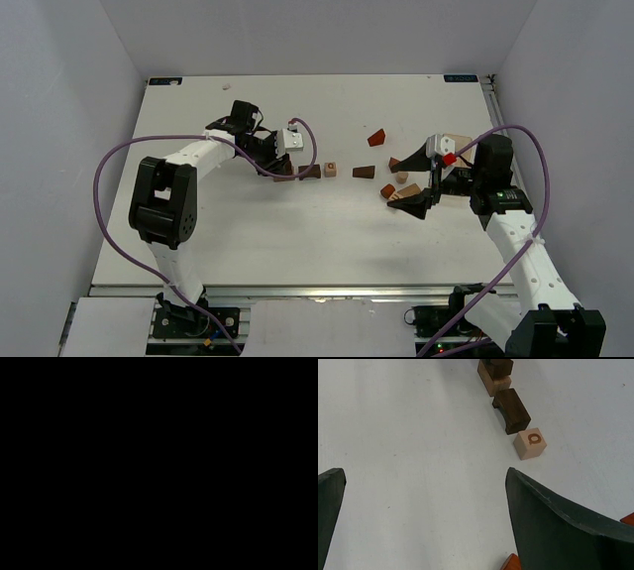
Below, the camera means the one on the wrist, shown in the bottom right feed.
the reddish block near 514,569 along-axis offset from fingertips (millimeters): 12
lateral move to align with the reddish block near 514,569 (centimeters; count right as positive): 8.7
